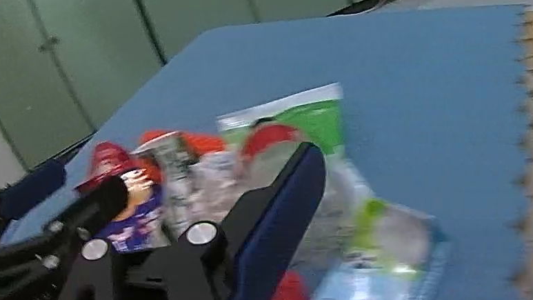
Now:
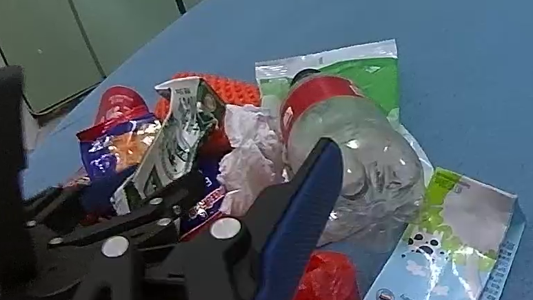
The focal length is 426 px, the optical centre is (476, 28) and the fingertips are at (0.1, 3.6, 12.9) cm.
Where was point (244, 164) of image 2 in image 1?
[208, 205]
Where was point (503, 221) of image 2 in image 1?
[425, 239]
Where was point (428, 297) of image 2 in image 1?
out of view
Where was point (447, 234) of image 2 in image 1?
[377, 251]
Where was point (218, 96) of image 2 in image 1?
[192, 147]
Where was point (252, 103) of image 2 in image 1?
[217, 152]
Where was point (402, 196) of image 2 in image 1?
[337, 221]
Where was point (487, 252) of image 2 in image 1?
[413, 266]
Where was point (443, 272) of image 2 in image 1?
[375, 283]
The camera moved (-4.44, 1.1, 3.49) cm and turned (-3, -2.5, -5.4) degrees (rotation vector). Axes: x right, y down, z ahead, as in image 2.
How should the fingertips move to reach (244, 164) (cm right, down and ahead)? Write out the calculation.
In image 1: (208, 205)
Lens distortion: too large to triangulate
Estimated depth ≈ 18.6 cm
Right of the camera ≈ -11.9 cm
Down from the camera ≈ 7.0 cm
Offset = (right, down, depth) - fingertips = (-11.9, 7.0, 18.6) - (0.1, 3.6, 12.9) = (-12.0, 3.4, 5.7) cm
Between the fingers? no
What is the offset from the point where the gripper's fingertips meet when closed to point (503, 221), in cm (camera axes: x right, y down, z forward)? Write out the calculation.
In image 1: (425, 239)
Lens distortion: too large to triangulate
Estimated depth ≈ 19.3 cm
Right of the camera ≈ 1.3 cm
Down from the camera ≈ 9.5 cm
Offset = (right, down, depth) - fingertips = (1.3, 9.5, 19.3) - (0.1, 3.6, 12.9) = (1.2, 5.9, 6.4) cm
Between the fingers? no
